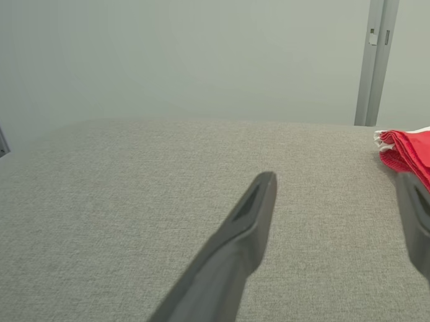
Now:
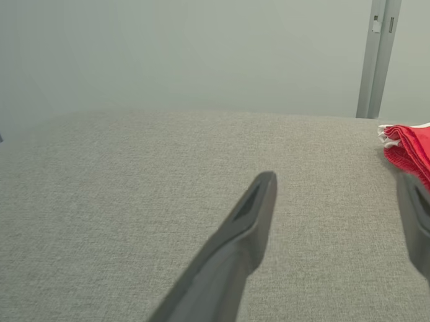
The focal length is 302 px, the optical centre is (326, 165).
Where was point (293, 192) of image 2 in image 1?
[294, 192]
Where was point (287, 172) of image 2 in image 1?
[288, 174]
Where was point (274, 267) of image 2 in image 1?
[277, 259]
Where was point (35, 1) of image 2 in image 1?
[45, 16]
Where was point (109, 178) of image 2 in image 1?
[122, 180]
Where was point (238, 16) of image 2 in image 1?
[240, 30]
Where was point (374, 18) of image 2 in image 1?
[370, 31]
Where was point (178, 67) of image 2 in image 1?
[182, 78]
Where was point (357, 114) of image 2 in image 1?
[355, 123]
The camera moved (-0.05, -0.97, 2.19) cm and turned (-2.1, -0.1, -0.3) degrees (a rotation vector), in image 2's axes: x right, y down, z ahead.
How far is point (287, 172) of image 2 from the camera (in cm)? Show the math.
Match in image 1: (288, 174)
Lens distortion: small
Corrected for the turn = (288, 174) rotated by (2.1, 0.1, 0.3) degrees = (289, 163)
Disparity in y = 163 - 172 = -9 px, too small to triangulate
Depth by eye: about 33.8 cm
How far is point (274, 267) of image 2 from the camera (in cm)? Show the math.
Match in image 1: (277, 259)
Lens distortion: small
Corrected for the turn = (277, 259) rotated by (2.1, 0.1, 0.3) degrees = (278, 247)
Disparity in y = 247 - 267 = -20 px
Pixels from centre = 247 - 165 = 82 px
Depth = (focal length * move down - pixels from centre * move ahead) / disparity = (302 * (-0.97) - 82 * 2.19) / (-20) = (-292.94 - 179.58) / (-20) = -472.52 / (-20) = 23.6 cm
